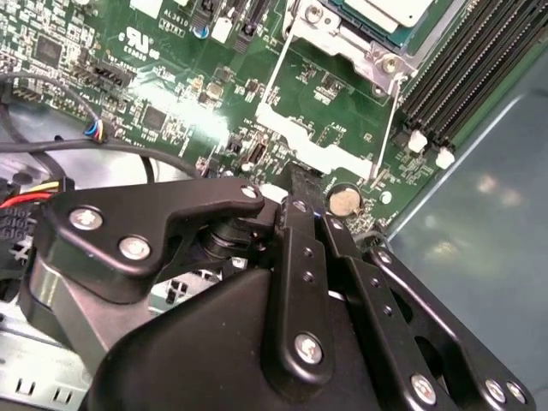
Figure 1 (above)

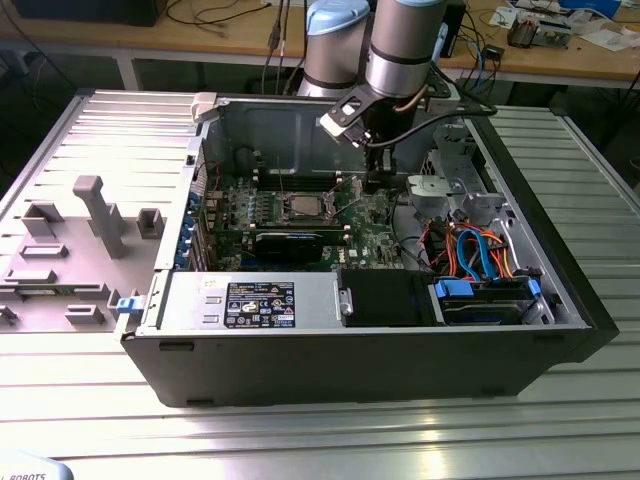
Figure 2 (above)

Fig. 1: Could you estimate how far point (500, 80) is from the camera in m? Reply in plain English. The camera is 0.178 meters from point (500, 80).
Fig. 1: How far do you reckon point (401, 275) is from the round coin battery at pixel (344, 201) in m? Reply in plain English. I'd say 0.100 meters.
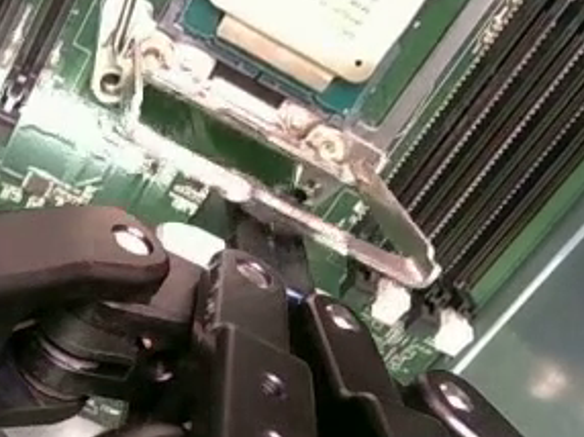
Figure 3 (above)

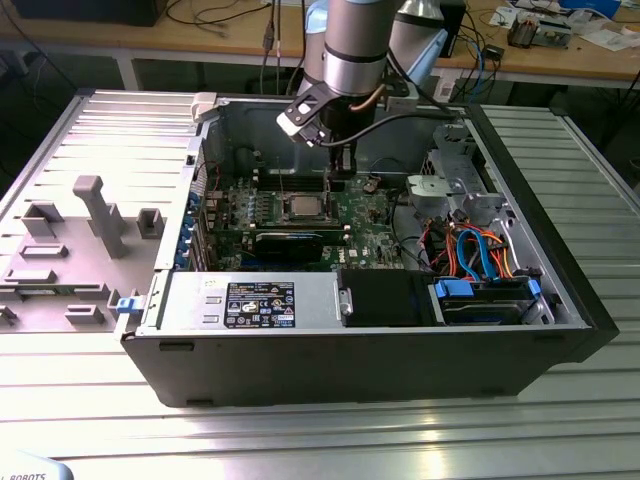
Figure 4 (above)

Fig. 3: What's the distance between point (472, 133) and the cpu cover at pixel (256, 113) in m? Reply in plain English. Around 0.054 meters, point to point.
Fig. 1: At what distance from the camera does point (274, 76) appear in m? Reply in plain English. About 0.177 meters from the camera.
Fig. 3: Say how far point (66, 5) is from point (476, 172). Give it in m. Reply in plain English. ~0.107 meters
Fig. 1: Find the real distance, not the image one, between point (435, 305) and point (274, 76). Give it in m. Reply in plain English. Close to 0.131 meters.
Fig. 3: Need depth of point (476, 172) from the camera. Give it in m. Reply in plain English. 0.209 meters or so.
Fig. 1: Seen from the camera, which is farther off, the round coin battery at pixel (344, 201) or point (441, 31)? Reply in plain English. That's the round coin battery at pixel (344, 201).
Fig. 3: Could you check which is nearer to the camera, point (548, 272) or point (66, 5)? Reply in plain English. Point (66, 5), by the look of it.
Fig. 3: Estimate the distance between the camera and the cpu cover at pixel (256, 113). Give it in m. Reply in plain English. The depth is 0.190 meters.
